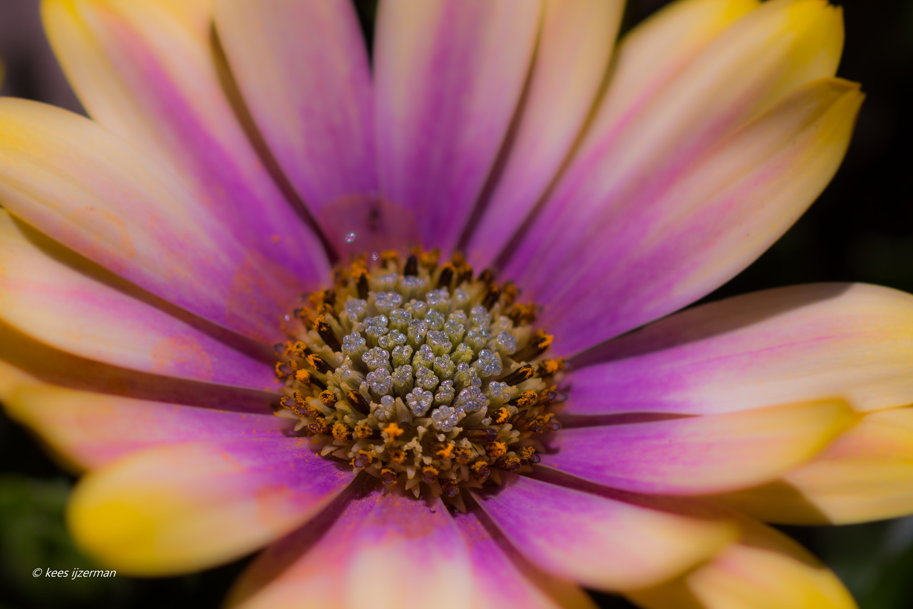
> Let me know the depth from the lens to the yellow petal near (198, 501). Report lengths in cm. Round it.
about 6cm
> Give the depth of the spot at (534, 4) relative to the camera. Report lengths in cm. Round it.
about 9cm
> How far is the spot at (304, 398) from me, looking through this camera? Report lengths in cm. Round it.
about 9cm
